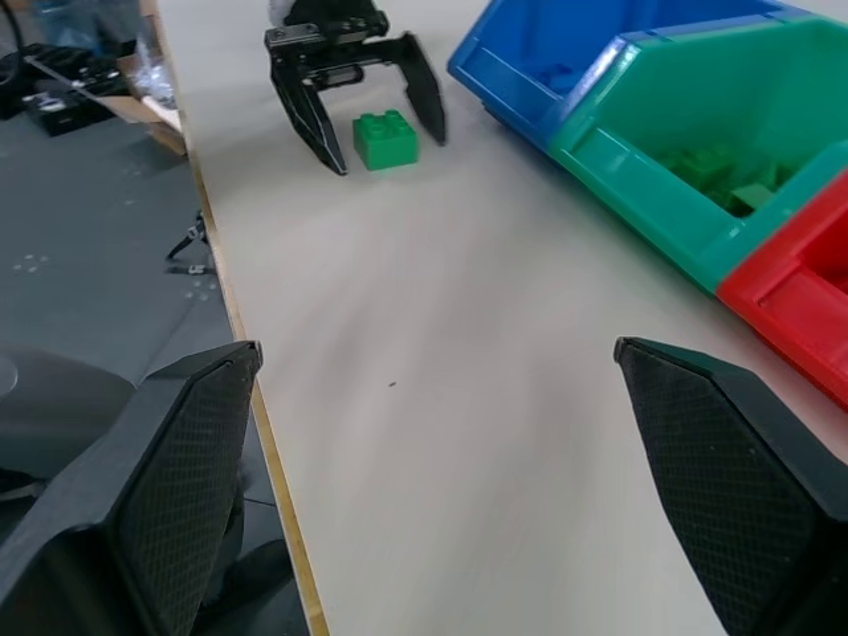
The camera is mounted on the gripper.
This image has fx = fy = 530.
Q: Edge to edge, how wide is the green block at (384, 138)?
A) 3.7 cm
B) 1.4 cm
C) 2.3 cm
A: A) 3.7 cm
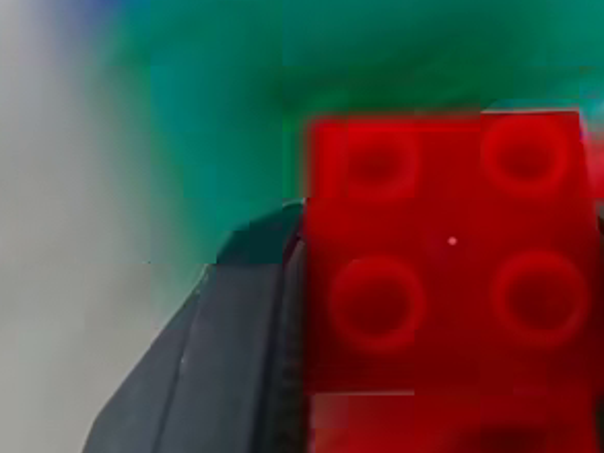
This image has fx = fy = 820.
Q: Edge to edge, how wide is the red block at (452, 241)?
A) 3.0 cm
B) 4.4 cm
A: A) 3.0 cm
